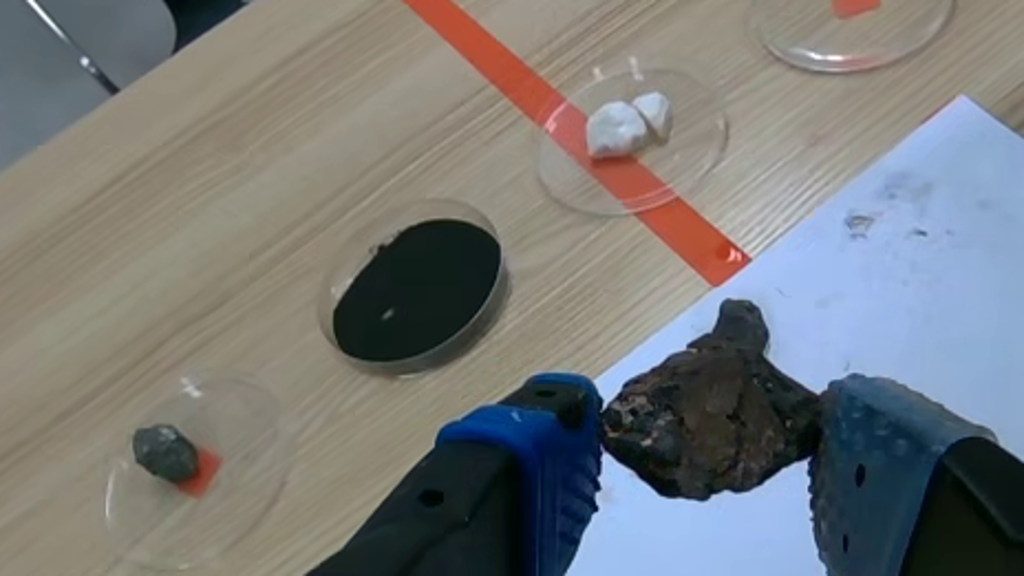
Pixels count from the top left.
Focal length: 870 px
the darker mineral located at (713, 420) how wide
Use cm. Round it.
roughly 3 centimeters
